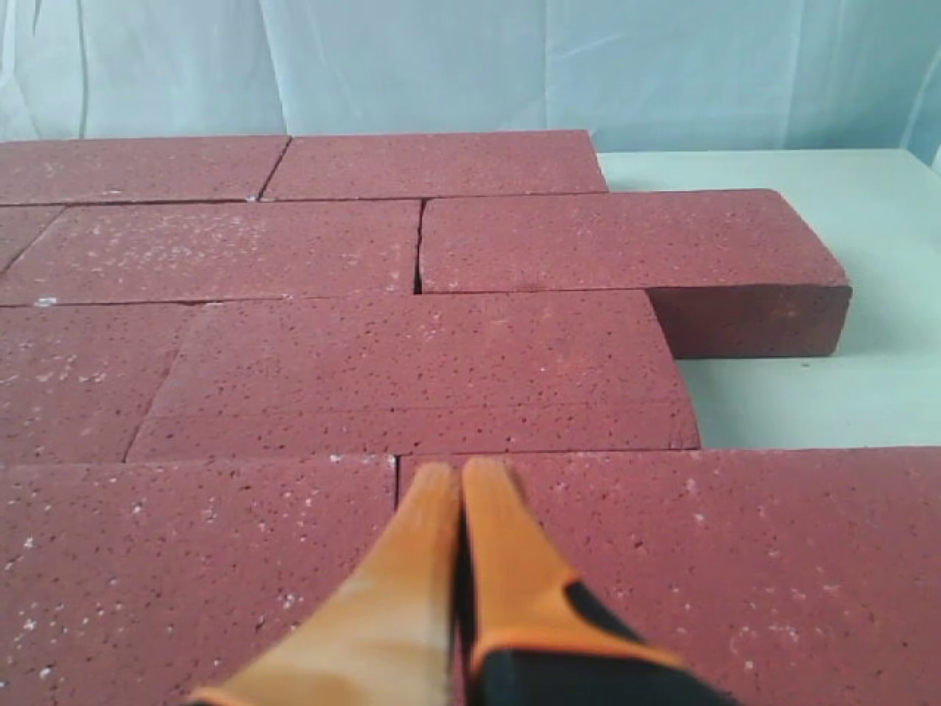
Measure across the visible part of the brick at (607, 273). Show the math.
True size ≈ 23.4 cm
Endpoints: (421, 273), (844, 273)
Size in pixels = 844 − 421 = 423 px
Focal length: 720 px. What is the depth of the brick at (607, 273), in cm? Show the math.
Distance from the camera = focal length × true size / size in pixels = 720 × 23.4 / 423 = 39.8 cm
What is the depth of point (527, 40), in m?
0.650
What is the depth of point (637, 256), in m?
0.421
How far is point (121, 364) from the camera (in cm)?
35.2
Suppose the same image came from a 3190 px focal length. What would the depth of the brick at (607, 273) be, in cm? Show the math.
Distance from the camera = focal length × true size / size in pixels = 3190 × 23.4 / 423 = 176.5 cm
